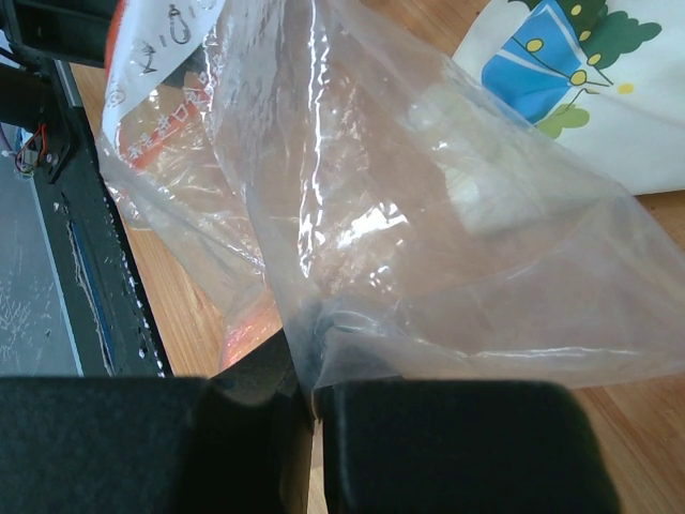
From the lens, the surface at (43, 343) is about 46 centimetres away.
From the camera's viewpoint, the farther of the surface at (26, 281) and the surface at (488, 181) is the surface at (26, 281).
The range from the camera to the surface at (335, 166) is 21 centimetres.
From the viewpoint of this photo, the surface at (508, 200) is 17 centimetres away.
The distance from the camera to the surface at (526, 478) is 3 centimetres.
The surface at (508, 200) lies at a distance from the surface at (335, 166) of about 8 centimetres.
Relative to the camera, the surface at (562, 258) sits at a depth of 17 centimetres.
